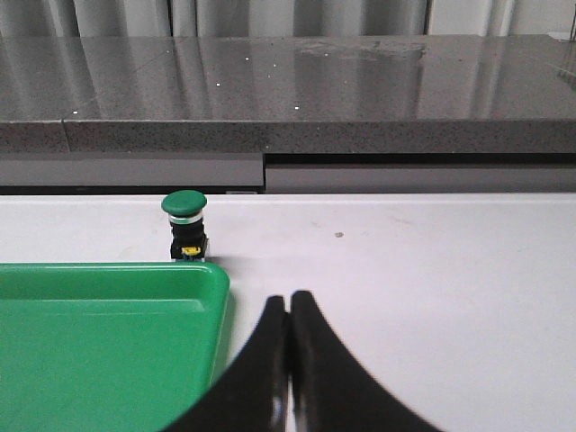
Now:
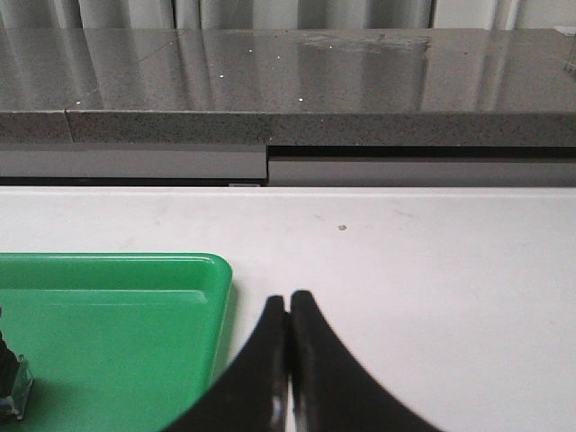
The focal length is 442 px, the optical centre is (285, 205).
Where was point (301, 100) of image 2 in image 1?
[297, 108]
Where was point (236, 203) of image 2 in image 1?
[233, 211]
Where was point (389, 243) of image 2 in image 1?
[385, 250]
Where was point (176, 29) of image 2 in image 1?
[173, 37]
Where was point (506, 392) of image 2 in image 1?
[502, 399]
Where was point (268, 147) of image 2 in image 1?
[265, 155]
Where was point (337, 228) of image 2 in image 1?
[334, 235]
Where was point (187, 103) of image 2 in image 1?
[184, 112]
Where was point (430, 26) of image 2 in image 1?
[425, 33]
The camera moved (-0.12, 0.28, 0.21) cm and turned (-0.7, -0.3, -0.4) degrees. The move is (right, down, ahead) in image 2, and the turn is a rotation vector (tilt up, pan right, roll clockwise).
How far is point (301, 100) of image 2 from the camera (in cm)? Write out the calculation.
In image 1: (297, 108)
Lens distortion: small
Without the rotation = (297, 108) rotated by (0.7, 0.3, 0.4) degrees = (300, 102)
Parallax in y = 102 − 100 = 2 px, too small to triangulate
Estimated depth ≈ 54.0 cm
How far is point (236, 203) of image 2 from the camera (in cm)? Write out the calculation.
In image 1: (233, 211)
Lens distortion: small
Without the rotation = (233, 211) rotated by (0.7, 0.3, 0.4) degrees = (235, 205)
Parallax in y = 205 − 203 = 2 px, too small to triangulate
Estimated depth ≈ 51.9 cm
